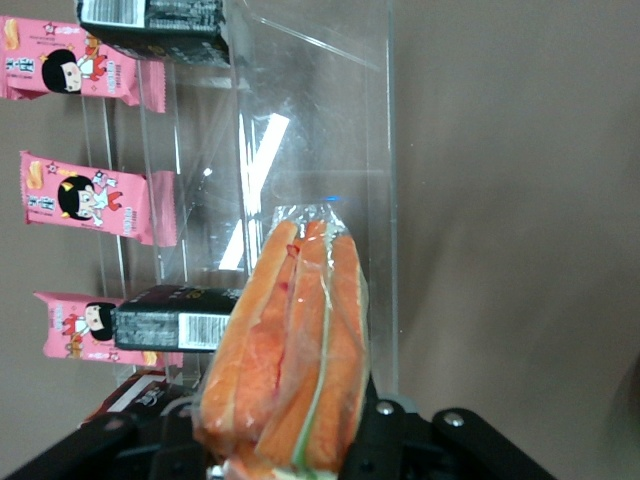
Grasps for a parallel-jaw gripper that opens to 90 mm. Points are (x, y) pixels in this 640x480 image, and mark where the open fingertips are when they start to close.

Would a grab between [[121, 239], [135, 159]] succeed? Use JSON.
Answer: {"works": true}

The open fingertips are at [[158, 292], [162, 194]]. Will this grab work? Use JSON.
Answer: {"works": false, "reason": "finger_hits_object"}

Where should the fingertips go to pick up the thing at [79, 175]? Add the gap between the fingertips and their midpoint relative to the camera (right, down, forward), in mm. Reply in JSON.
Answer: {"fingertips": [[114, 154], [117, 240]], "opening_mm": 70, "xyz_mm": [-172, -35, 316]}

